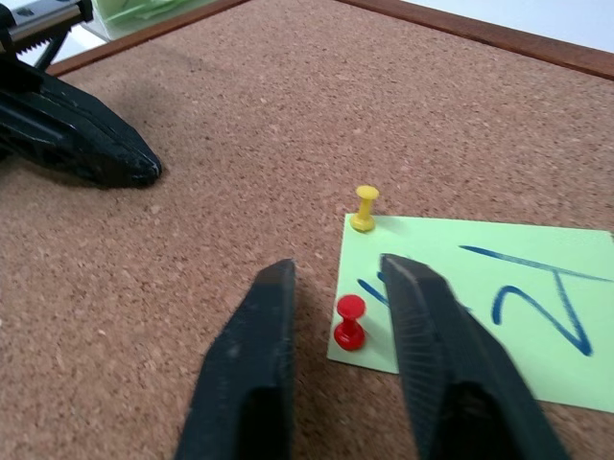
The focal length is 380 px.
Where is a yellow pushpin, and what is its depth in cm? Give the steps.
Pixel: (365, 209)
Edge pixels: (362, 231), (368, 185)
Span in pixels = √((368 − 362)² + (231 − 185)²) = 46 px
Real span ≈ 1.5 cm
Distance from the camera = focal length × real span ÷ span in pixels = 380 × 1.5 ÷ 46 = 12.4 cm
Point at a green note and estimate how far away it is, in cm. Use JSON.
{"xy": [499, 302], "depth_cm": 9.8}
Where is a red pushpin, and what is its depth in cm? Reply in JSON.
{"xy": [348, 322], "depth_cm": 9.1}
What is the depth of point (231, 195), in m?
0.138
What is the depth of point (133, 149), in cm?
14.3
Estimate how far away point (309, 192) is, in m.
0.134
